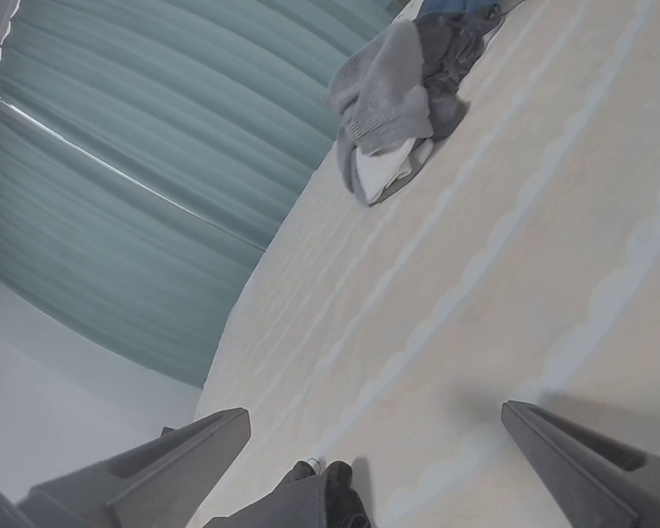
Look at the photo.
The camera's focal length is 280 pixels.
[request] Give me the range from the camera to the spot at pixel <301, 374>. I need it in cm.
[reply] About 30.3 centimetres.
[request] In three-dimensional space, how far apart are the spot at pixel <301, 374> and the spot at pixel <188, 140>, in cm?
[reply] About 158.6 centimetres.
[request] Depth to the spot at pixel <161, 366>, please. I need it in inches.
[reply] About 89.1 inches.
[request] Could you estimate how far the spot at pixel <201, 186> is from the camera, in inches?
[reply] About 61.5 inches.
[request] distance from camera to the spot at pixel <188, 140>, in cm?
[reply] About 142.6 centimetres.
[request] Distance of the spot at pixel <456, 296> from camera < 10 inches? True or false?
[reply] True.
